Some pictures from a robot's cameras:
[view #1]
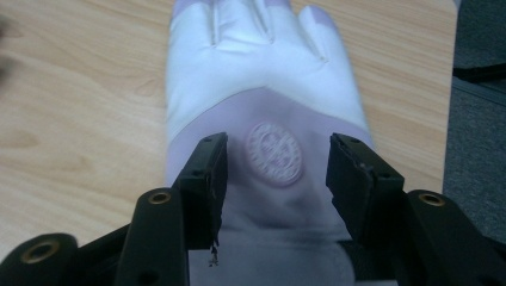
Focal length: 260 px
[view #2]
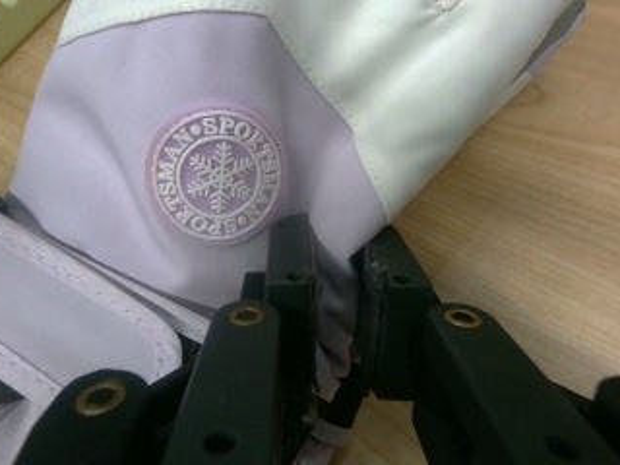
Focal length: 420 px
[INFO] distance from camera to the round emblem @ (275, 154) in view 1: 98 millimetres
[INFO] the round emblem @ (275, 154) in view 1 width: 23 millimetres
